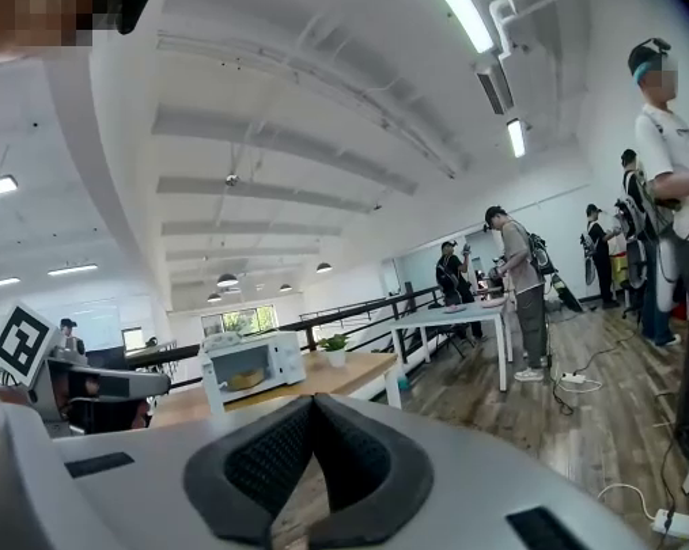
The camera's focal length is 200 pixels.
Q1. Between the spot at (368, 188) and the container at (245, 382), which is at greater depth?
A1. The spot at (368, 188)

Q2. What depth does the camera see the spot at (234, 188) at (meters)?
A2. 3.5 m

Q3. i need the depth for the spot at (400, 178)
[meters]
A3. 4.8 m

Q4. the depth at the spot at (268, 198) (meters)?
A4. 4.1 m

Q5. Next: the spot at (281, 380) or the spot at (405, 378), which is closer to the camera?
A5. The spot at (281, 380)

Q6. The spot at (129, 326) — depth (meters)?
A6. 3.4 m

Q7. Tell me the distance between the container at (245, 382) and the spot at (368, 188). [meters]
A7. 5.0 m

